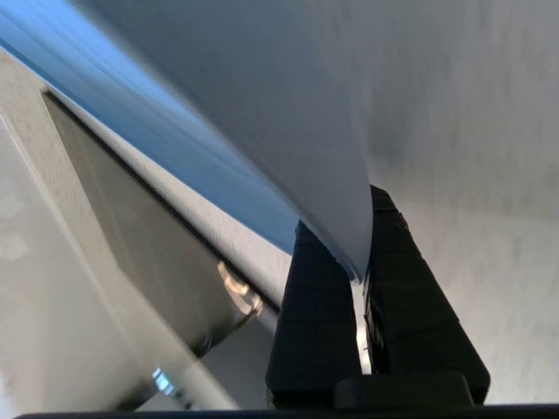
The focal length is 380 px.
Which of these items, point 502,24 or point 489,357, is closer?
point 502,24

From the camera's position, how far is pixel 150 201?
1.091ft

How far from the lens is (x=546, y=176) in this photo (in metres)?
0.086

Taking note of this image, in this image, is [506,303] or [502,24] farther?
[506,303]

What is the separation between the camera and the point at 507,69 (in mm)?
82

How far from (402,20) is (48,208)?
60.9 centimetres

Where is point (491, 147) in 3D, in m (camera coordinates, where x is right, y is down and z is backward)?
(0.054, -0.016, -0.093)

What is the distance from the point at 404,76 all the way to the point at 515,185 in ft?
0.136

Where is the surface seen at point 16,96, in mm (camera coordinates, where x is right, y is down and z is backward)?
(-310, -134, -478)

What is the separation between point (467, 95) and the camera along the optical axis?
92 millimetres

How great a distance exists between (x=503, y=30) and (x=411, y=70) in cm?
2.5

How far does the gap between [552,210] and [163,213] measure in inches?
11.09

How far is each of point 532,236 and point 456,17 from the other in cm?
5.9

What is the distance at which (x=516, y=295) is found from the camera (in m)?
0.108

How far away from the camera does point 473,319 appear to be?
0.125m

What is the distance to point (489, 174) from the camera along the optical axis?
0.317ft

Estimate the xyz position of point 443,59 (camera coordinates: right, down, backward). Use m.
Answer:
(0.041, -0.038, -0.092)

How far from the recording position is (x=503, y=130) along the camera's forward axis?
0.291 ft

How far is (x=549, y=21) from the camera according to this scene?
0.236ft
